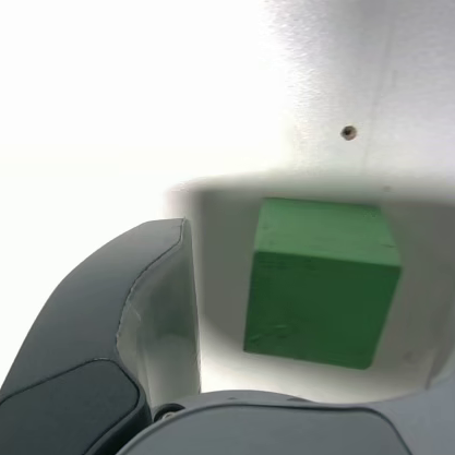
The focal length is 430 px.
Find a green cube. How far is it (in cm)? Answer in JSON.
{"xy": [325, 267], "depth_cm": 11.3}
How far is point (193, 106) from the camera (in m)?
0.134
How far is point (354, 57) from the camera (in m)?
0.117
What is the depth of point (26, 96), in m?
0.144
